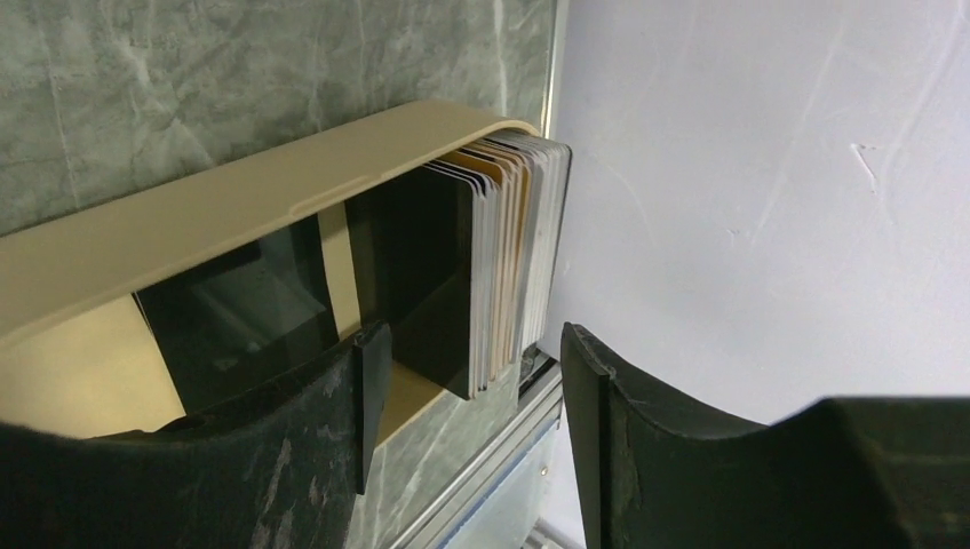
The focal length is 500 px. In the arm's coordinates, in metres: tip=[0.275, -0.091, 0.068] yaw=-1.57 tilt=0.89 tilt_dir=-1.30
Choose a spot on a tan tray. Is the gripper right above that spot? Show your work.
Tan tray: pixel (86, 388)
Spot straight below the gripper: (371, 270)
Offset right in the picture: about -0.082 m
Offset up in the picture: about 0.007 m (measured in the arm's xy plane; from this camera angle, the point appears below the landing spot)
Picture right, in the arm's axes = (cos(yaw), sin(yaw)) = (cos(-1.57), sin(-1.57)) = (0.001, -1.000)
Picture up, in the arm's axes = (-sin(yaw), cos(yaw)) = (1.000, 0.001)
Move = offset right * picture right + offset up * picture up = -0.082 * (0.001, -1.000) + 0.007 * (1.000, 0.001) = (0.007, 0.082) m
Goal = tip + move = (0.275, -0.091) + (0.007, 0.082) = (0.282, -0.009) m
Distance to move = sqrt(0.007^2 + 0.082^2) = 0.082 m
Lined up (within 0.02 m)? 0.082 >= 0.02, so no
